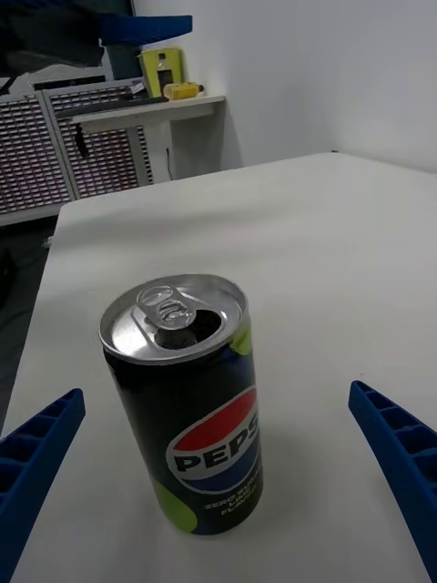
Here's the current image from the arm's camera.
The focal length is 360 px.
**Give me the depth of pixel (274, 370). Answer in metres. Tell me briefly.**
Roughly 0.239m from the viewpoint.

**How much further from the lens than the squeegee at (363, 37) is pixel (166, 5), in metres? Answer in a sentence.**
This photo doesn't show any squeegee.

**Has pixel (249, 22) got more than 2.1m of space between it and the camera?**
nope

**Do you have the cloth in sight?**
nope

